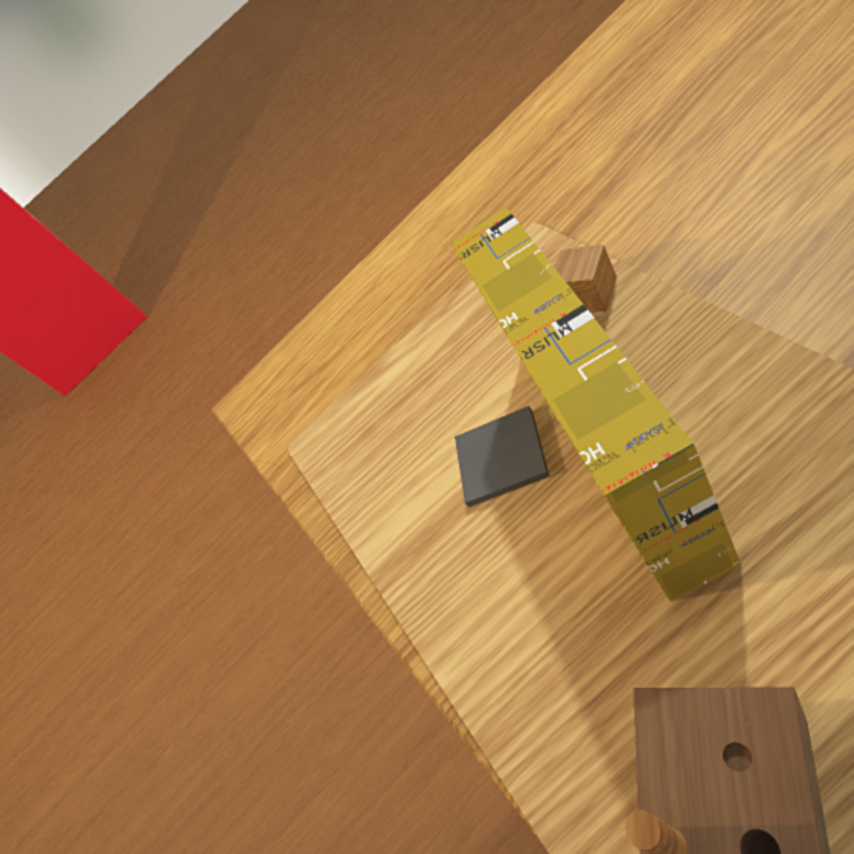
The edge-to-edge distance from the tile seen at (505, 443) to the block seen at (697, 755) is 13.7 centimeters.
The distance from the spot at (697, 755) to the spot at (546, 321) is 17.7 centimeters.
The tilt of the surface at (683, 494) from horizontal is 90 deg.
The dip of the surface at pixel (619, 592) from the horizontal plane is 0 deg.
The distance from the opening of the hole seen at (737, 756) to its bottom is 0.3 centimeters.
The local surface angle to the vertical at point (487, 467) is 90 deg.
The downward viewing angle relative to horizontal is 43 deg.
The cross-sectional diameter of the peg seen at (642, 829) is 1.0 centimeters.
